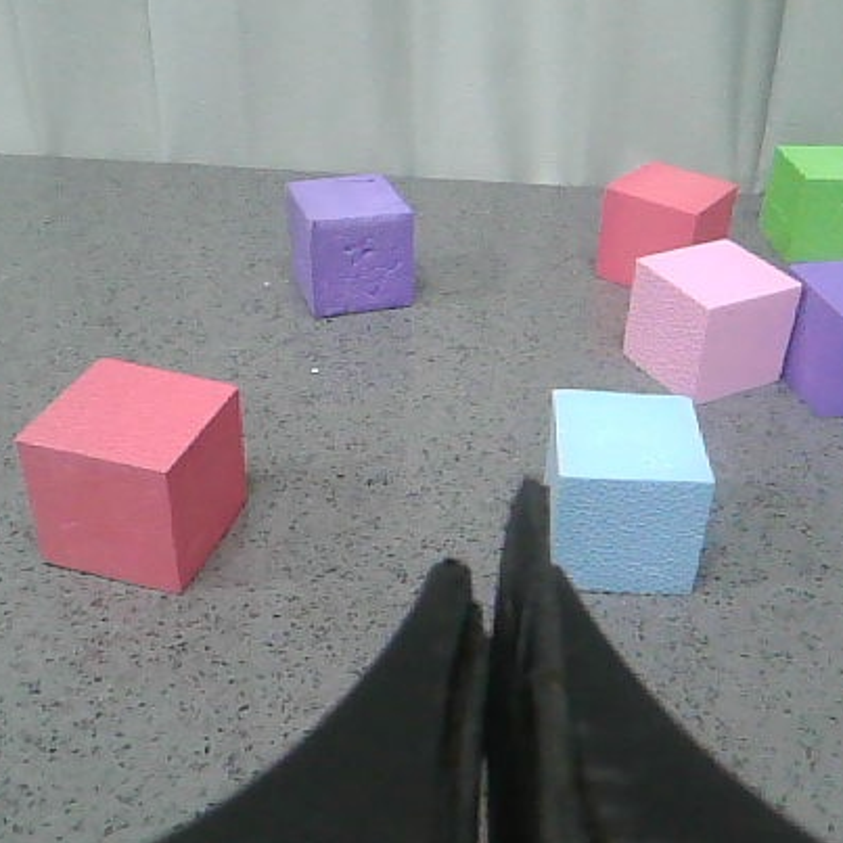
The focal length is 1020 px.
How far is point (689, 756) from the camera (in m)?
0.080
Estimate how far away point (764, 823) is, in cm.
6.9
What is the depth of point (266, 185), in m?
0.742
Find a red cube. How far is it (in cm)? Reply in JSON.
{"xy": [132, 459], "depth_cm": 37.1}
